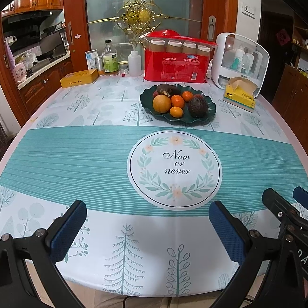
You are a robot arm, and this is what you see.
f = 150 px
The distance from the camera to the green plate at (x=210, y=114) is 39.8 centimeters.
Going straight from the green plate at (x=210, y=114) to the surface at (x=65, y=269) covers 50.1 centimeters.
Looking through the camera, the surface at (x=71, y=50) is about 58.2 centimeters away.
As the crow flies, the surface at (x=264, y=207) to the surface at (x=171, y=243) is 21.7 centimeters.
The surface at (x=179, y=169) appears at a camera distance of 29.1 centimeters.
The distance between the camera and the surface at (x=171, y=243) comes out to 19.8 centimeters.
